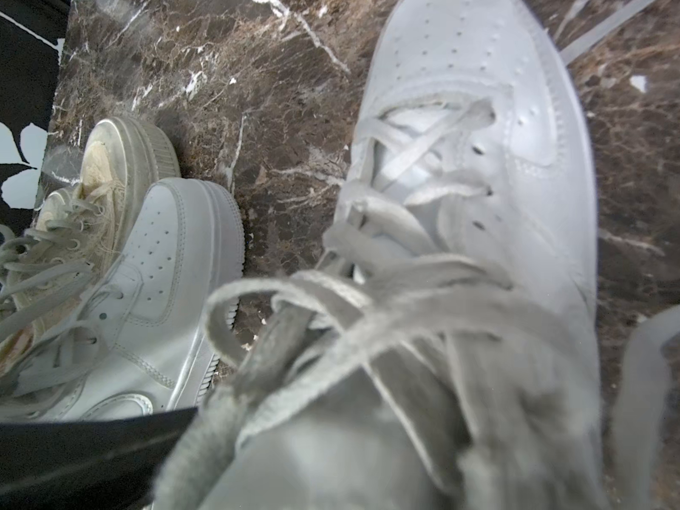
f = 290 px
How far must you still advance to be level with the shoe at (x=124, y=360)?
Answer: 6.5 centimeters
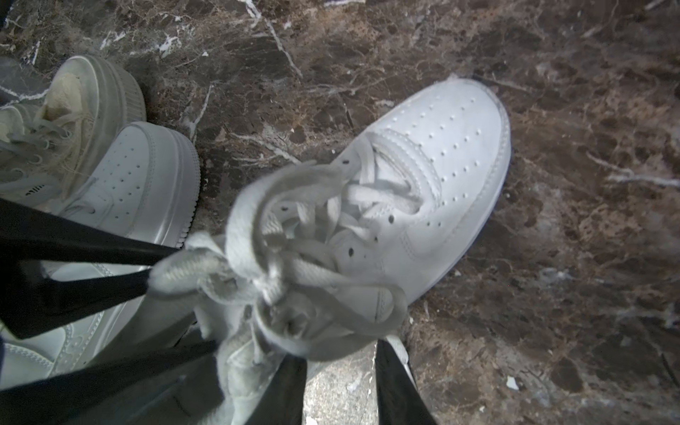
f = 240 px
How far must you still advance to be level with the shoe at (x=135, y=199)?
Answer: 11.1 centimeters
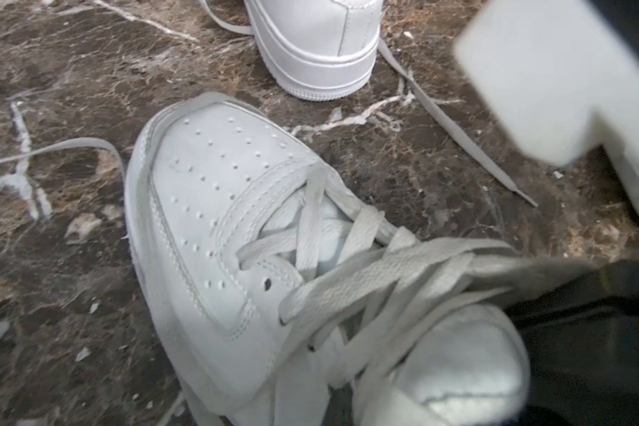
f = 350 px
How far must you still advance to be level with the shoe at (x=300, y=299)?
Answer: 2.5 centimeters
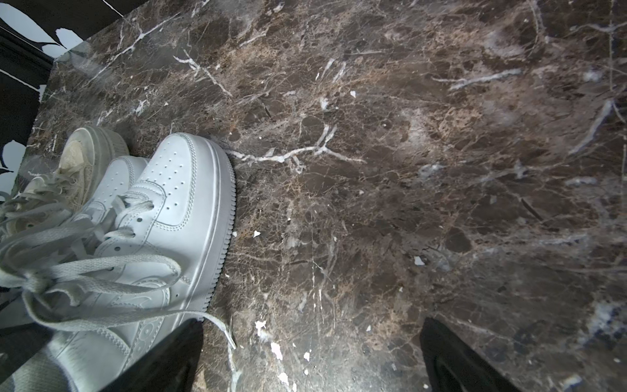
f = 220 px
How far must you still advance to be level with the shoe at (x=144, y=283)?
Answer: 7.1 centimeters
